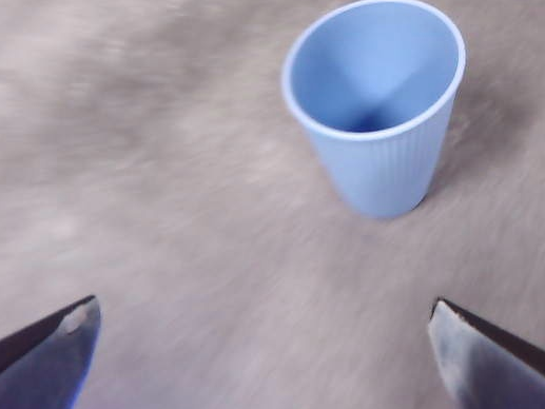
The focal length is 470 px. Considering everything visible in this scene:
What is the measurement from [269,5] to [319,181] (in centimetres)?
18.7

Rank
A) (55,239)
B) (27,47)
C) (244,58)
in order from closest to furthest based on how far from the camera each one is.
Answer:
(55,239), (244,58), (27,47)

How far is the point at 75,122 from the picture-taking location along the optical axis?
417 millimetres

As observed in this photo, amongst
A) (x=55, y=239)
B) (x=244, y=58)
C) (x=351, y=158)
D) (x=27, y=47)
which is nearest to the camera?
(x=351, y=158)

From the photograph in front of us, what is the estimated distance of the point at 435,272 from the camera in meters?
0.271

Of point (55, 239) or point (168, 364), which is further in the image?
point (55, 239)

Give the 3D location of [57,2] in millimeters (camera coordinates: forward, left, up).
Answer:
(516, 231, 217)

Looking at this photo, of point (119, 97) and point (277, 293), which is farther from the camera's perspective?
point (119, 97)

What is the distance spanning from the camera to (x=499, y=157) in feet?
0.961

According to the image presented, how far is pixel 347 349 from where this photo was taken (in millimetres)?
265

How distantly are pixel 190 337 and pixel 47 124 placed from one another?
9.90 inches

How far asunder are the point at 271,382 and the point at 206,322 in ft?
0.186

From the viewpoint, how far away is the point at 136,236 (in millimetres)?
341

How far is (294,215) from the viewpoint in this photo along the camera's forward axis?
1.031ft

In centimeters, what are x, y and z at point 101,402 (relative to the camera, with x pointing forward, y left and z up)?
(28.9, 10.5, -12.1)

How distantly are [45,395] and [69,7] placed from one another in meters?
0.516

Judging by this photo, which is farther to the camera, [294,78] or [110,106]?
[110,106]

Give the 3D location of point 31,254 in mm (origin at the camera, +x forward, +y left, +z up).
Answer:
(360, 183, -38)

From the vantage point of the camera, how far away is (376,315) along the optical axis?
0.269 meters

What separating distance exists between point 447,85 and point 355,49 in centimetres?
5.4

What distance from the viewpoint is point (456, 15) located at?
0.354m

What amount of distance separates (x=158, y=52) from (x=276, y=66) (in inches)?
4.68

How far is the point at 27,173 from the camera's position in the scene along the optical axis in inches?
15.90
